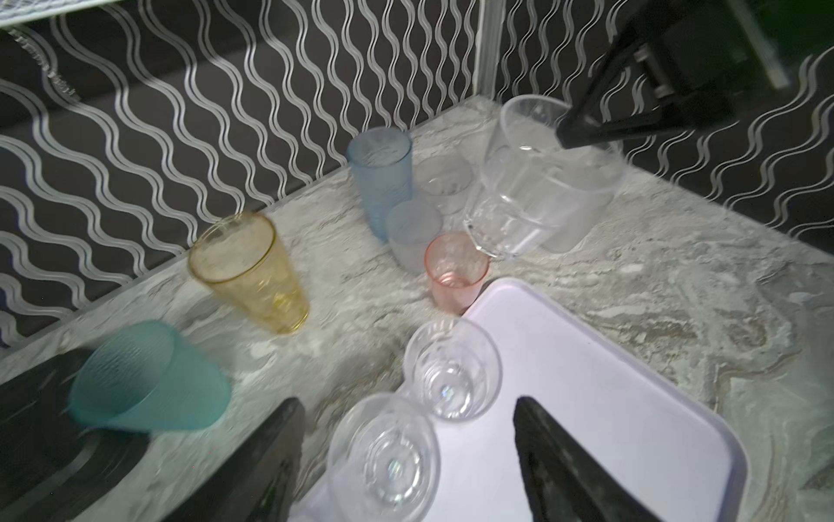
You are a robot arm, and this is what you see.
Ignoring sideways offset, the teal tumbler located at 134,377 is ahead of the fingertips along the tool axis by 0.134 metres.
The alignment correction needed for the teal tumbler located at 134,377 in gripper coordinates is 0.265 metres left and 0.144 metres down.
